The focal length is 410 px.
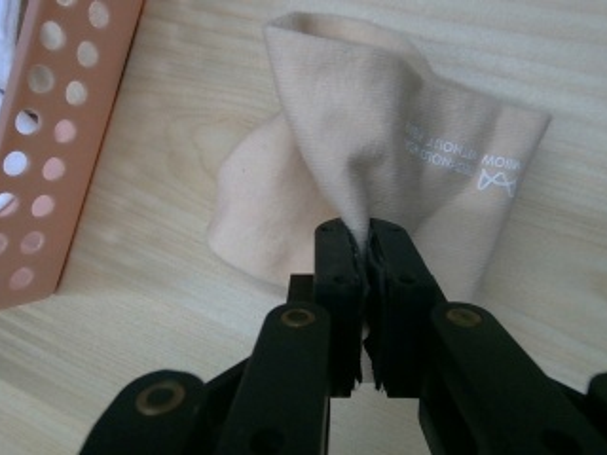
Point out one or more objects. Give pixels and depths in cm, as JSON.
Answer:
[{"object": "beige cloth", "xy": [374, 162], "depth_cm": 10.8}]

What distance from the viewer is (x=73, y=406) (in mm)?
187

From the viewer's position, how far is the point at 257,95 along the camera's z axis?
163 mm

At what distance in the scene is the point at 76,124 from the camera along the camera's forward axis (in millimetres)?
162

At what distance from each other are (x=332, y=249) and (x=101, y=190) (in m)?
0.131

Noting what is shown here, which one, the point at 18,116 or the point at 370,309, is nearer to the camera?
the point at 370,309

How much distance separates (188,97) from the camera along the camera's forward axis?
0.171 m

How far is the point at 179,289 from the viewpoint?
172 millimetres

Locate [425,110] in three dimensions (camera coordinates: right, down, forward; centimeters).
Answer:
(3.5, -3.3, 11.5)

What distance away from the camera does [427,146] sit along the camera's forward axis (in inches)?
4.61

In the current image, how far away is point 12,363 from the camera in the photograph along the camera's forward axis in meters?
0.195

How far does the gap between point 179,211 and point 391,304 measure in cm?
11.9

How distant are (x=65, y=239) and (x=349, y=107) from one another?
140 mm

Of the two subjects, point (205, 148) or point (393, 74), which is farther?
point (205, 148)

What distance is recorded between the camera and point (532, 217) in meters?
0.137

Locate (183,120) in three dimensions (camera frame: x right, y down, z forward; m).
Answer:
(-0.049, -0.044, 0.171)

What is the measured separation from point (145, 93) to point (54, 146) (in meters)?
0.042

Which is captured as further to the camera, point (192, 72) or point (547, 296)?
point (192, 72)
